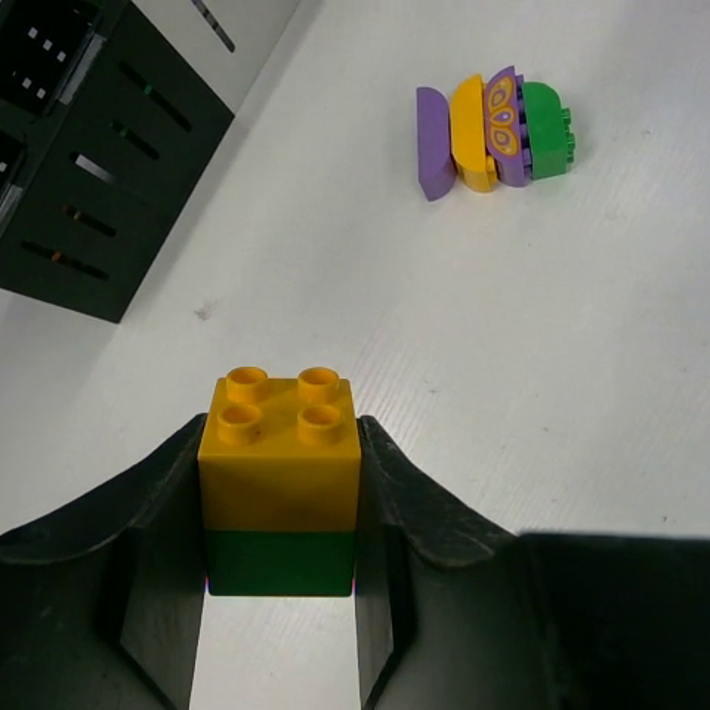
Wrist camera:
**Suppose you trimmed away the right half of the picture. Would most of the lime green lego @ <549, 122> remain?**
no

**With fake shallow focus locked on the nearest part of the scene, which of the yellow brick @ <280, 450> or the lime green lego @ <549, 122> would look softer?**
the lime green lego

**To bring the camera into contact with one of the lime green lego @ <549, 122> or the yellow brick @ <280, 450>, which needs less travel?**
the yellow brick

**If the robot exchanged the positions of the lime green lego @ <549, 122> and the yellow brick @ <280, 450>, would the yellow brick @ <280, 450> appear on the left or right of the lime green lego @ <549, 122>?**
right

